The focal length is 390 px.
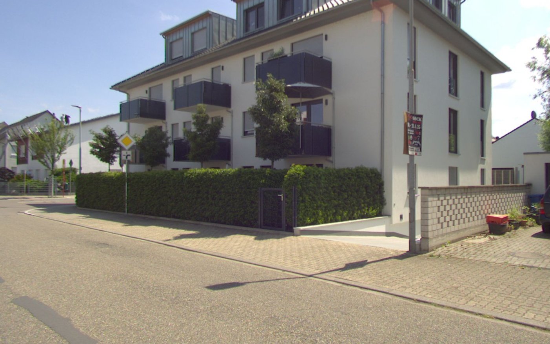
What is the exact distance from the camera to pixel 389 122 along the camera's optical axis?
14410 mm

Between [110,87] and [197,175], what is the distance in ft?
62.9

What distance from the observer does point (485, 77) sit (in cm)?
2243

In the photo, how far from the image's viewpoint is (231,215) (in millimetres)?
12906

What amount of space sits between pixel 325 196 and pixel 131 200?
9970mm

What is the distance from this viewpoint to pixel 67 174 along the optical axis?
39.3 metres

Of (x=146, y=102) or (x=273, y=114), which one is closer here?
(x=273, y=114)

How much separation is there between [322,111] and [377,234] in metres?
6.04

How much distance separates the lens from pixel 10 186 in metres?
40.1

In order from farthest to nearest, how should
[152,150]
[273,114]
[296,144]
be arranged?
[152,150], [296,144], [273,114]

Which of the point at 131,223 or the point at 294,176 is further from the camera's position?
the point at 131,223

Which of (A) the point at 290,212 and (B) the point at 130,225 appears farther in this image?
(B) the point at 130,225

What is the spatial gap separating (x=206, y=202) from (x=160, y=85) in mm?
15327

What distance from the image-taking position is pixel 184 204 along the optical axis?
48.8 feet

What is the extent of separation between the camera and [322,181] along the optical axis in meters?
11.7

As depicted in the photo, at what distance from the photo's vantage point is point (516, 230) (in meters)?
10.3

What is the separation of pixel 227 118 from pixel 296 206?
11.2 m

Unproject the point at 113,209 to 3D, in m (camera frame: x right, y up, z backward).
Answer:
(-7.72, -1.74, -19.25)

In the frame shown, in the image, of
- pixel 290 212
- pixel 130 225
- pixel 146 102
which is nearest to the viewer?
pixel 290 212

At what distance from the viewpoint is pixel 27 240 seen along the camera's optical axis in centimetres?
983

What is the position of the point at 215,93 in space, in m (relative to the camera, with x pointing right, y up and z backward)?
(-3.07, 3.96, -20.35)

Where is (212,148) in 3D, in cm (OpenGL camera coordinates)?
(-255, 92, -1626)

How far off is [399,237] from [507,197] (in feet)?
12.6
